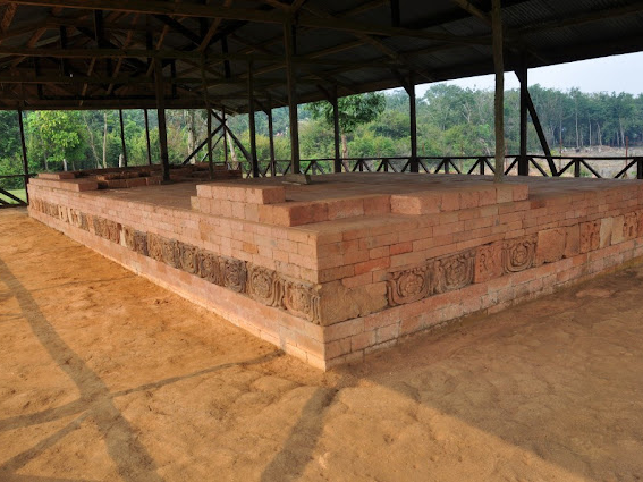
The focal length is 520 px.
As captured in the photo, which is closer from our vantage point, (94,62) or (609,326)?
(609,326)

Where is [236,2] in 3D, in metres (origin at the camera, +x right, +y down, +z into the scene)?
(-1.81, -5.07, 11.07)

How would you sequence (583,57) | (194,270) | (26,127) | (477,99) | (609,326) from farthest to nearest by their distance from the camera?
(477,99) → (26,127) → (583,57) → (194,270) → (609,326)

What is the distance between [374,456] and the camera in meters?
3.18

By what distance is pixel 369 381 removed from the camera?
421cm

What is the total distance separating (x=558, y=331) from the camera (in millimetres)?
5072

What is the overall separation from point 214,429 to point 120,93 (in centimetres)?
1853

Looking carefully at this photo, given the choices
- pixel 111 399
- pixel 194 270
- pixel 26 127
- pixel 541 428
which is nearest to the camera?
pixel 541 428

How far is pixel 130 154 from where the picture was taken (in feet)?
132

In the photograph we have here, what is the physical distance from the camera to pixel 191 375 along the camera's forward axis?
456 centimetres

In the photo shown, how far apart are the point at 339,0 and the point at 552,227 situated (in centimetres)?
636

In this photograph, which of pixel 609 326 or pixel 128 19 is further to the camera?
pixel 128 19

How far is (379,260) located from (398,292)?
0.40 meters

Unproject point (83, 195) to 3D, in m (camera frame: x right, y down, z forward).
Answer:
(-4.84, -0.92, 10.67)

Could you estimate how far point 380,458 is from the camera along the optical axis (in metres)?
3.16

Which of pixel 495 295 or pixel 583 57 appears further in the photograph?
pixel 583 57

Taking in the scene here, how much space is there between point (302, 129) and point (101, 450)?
170 feet

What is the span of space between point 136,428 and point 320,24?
692 centimetres

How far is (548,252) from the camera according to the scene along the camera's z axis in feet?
20.2

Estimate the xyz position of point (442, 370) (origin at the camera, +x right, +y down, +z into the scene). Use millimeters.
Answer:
(1022, 1087, 4323)

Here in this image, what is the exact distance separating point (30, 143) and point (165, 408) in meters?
37.3

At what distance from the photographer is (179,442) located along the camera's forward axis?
3.48 meters

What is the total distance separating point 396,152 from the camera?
43.2 meters
